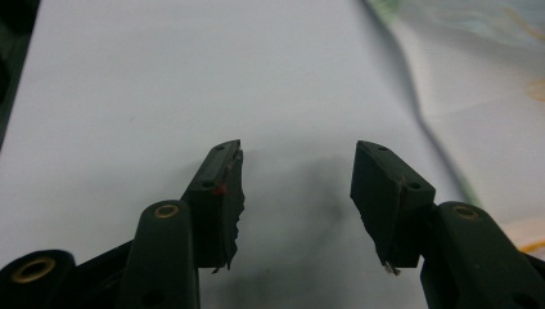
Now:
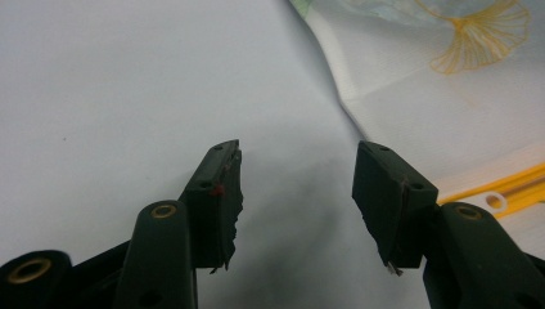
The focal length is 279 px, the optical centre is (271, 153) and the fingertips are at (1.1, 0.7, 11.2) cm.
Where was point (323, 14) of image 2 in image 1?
[408, 23]
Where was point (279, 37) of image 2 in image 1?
[356, 42]
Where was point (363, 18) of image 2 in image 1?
[453, 31]
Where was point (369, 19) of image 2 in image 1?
[460, 33]
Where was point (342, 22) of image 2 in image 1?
[430, 33]
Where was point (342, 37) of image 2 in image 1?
[428, 50]
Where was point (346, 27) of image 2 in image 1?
[434, 39]
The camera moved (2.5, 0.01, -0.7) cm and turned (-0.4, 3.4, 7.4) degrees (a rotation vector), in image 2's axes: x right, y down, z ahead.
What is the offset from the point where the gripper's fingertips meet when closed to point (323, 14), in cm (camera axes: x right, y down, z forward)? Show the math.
In image 1: (408, 23)
Lens distortion: small
With the camera's turn undone = (408, 23) rotated by (0.4, -3.4, -7.4) degrees = (371, 9)
Shift in x = 371 - 323 = 48 px
Pixels from centre = 371 - 271 = 100 px
Depth = (focal length * move right - pixels from centre * move ahead) / shift = (279 * 2.5 - 100 * (-0.7)) / 48 = (697.5 - (-70)) / 48 = 767.5 / 48 = 16.0 cm
Right of the camera = (x - centre x) * depth / focal length = (323 - 271) * 16.0 / 279 = 3.0 cm
Down from the camera = (y - centre y) * depth / focal length = (14 - 153) * 16.0 / 279 = -8.0 cm
Offset = (right, down, depth) - fingertips = (3.0, -8.0, 16.0) - (1.1, 0.7, 11.2) = (1.9, -8.7, 4.8) cm
Would the fingertips close on that exact spot? no
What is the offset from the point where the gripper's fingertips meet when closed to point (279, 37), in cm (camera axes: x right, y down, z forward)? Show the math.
In image 1: (356, 42)
Lens distortion: small
With the camera's turn undone = (356, 42) rotated by (0.4, -3.4, -7.4) degrees = (324, 33)
Shift in x = 324 - 279 = 45 px
Pixels from centre = 324 - 271 = 53 px
Depth = (focal length * move right - pixels from centre * move ahead) / shift = (279 * 2.5 - 53 * (-0.7)) / 45 = (697.5 - (-37.1)) / 45 = 734.6 / 45 = 16.3 cm
Right of the camera = (x - centre x) * depth / focal length = (279 - 271) * 16.3 / 279 = 0.5 cm
Down from the camera = (y - centre y) * depth / focal length = (37 - 153) * 16.3 / 279 = -6.8 cm
Offset = (right, down, depth) - fingertips = (0.5, -6.8, 16.3) - (1.1, 0.7, 11.2) = (-0.6, -7.5, 5.1) cm
Would the fingertips close on that exact spot? no
